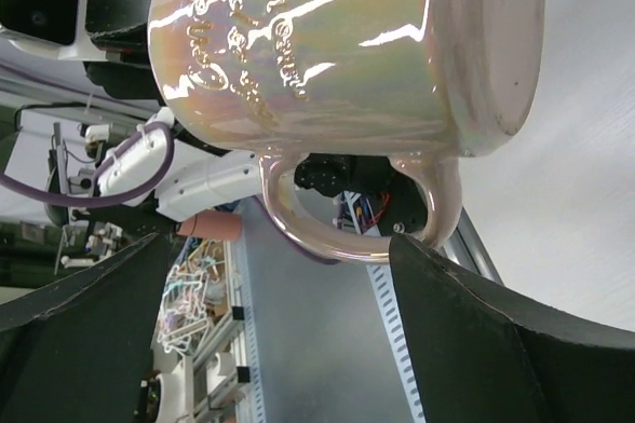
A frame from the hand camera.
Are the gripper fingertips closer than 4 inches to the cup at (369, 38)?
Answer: Yes
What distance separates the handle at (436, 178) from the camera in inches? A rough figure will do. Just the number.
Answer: 5
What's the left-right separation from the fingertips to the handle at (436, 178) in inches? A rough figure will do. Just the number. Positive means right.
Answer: 2
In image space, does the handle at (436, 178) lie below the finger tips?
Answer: No
